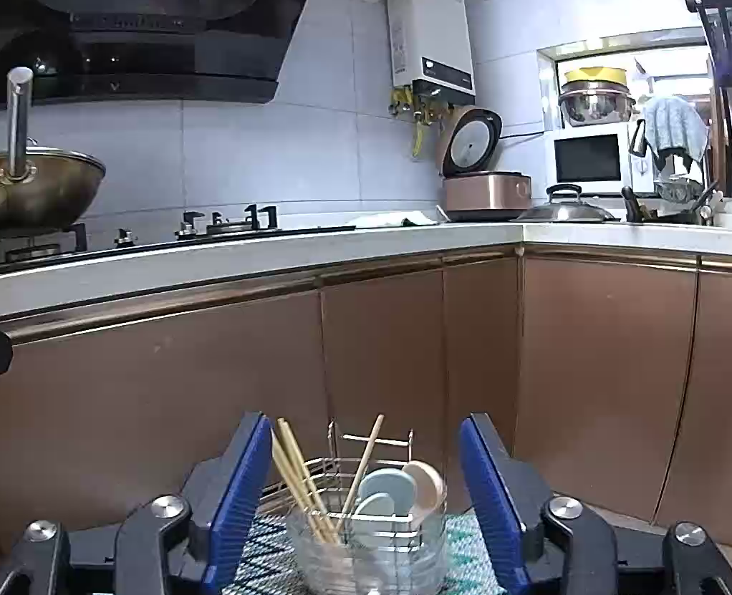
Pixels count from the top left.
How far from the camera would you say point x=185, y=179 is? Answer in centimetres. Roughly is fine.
105 cm

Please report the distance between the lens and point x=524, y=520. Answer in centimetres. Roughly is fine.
8 cm

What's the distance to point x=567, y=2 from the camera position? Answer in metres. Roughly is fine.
1.28 m

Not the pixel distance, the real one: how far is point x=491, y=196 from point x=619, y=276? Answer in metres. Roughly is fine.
0.63 m

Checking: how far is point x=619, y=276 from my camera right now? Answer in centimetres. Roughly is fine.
86 cm

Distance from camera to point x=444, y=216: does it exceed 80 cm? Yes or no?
yes

